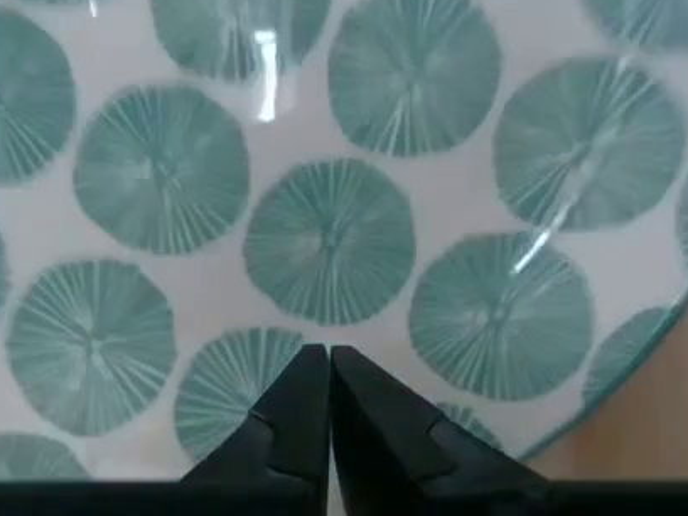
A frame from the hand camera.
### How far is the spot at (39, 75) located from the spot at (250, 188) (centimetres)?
5.1

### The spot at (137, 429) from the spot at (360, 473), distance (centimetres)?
5.5

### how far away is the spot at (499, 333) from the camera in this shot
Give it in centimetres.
11.7

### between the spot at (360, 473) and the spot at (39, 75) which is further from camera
spot at (39, 75)

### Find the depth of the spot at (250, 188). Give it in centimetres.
11.5

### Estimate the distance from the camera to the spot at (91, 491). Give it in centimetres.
3.3

